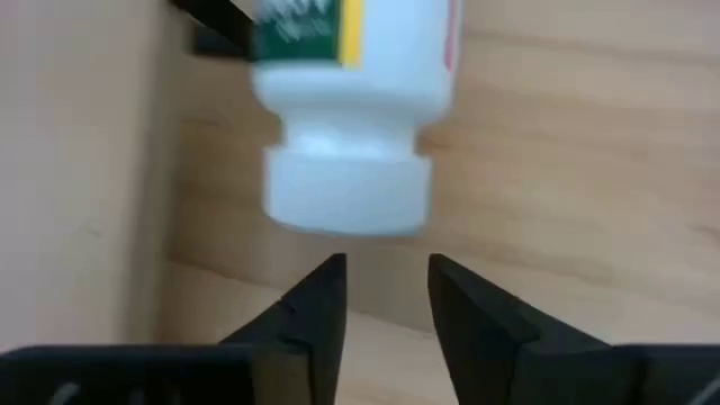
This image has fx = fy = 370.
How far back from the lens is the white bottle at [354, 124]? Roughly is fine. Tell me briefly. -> 0.09 metres.
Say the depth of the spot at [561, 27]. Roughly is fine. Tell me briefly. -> About 0.11 metres from the camera.
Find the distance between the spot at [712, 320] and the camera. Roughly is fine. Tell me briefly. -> Maybe 0.11 metres.
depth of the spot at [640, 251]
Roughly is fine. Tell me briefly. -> Looks like 0.11 metres.
